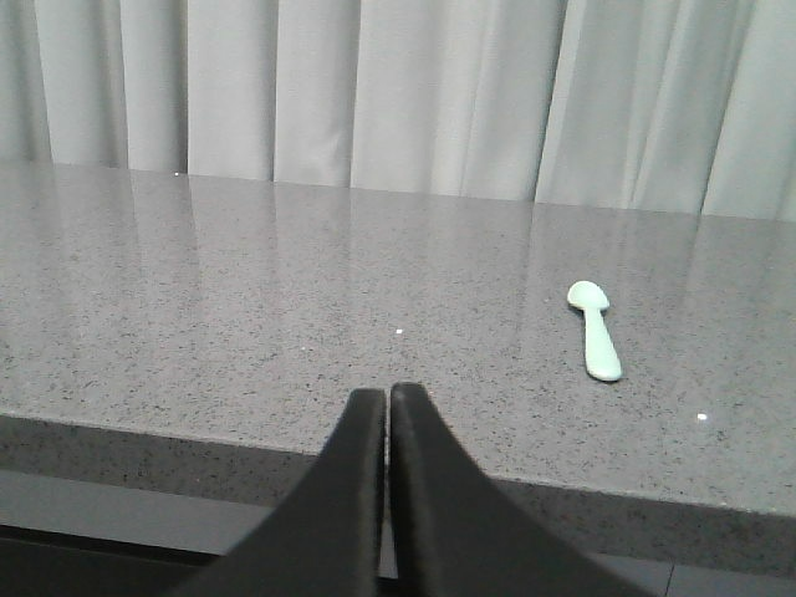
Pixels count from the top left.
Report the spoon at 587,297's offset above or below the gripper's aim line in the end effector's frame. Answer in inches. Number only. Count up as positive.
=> -5.3
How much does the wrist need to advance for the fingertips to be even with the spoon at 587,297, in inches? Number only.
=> 14.4
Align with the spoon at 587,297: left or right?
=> right
